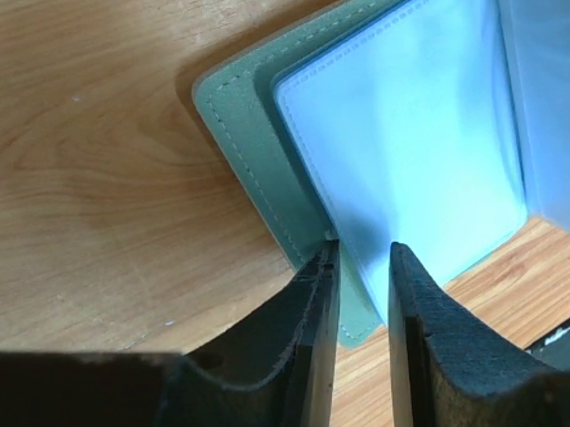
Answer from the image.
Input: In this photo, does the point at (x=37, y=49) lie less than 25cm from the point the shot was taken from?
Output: Yep
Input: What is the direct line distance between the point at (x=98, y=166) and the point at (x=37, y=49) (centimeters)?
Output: 2.5cm
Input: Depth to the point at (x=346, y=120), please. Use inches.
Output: 4.9in
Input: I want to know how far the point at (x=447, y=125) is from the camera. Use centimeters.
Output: 13.9cm
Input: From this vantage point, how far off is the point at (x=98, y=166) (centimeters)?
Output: 11.6cm
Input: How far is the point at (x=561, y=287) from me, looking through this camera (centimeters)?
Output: 23.0cm
